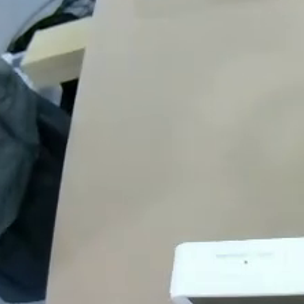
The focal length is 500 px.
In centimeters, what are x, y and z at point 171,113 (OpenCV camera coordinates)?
(2.2, -4.5, 58.8)

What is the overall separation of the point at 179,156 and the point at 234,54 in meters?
0.151

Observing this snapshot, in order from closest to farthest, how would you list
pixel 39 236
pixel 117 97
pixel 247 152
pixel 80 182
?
pixel 247 152
pixel 80 182
pixel 117 97
pixel 39 236

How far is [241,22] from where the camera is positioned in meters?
0.625

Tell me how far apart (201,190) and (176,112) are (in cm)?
11.1

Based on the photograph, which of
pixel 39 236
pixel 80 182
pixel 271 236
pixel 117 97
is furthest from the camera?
pixel 39 236

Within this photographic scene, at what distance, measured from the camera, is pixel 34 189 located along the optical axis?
2.699 feet

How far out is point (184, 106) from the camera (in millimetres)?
588

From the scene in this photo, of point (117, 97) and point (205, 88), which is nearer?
point (205, 88)

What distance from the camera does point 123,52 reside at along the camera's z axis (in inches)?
26.33

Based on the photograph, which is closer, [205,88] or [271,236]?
[271,236]

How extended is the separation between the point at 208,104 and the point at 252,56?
8.2 centimetres

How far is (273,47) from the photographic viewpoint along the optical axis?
0.588 metres

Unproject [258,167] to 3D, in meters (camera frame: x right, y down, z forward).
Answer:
(0.110, 0.015, 0.515)

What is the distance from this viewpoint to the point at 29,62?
70.64 inches

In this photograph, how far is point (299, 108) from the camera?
533mm

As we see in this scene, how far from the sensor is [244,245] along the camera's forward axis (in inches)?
15.81

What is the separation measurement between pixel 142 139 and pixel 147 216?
9.9 cm

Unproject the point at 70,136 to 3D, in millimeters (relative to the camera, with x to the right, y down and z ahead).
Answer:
(-103, -20, 626)

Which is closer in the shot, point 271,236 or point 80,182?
point 271,236

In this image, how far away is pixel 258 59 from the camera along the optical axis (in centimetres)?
58.6

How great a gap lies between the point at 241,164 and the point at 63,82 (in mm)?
1432

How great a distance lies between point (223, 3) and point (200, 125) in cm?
19.9
